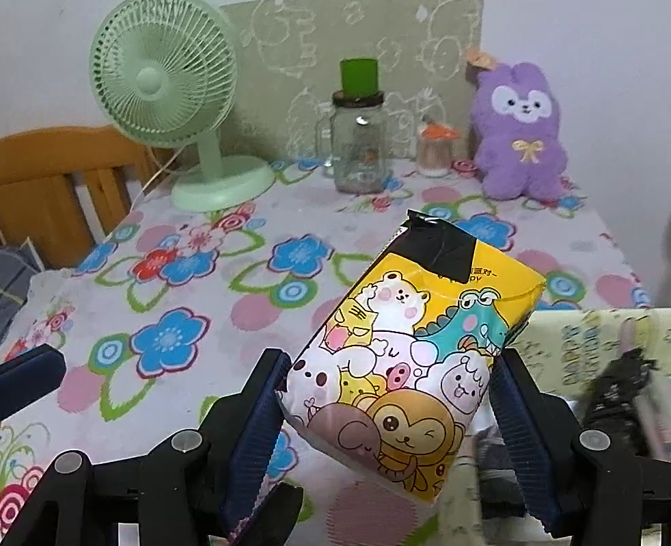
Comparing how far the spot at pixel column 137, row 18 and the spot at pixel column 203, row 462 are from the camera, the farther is the spot at pixel column 137, row 18.
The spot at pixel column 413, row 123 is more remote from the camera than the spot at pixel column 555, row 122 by 13.5 centimetres.
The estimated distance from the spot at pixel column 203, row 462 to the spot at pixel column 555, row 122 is 60.7 centimetres.
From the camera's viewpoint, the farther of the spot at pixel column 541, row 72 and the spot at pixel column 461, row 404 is the spot at pixel column 541, row 72.
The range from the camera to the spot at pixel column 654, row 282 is 74.6 centimetres.
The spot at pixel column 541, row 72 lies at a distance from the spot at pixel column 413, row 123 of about 22.6 centimetres.
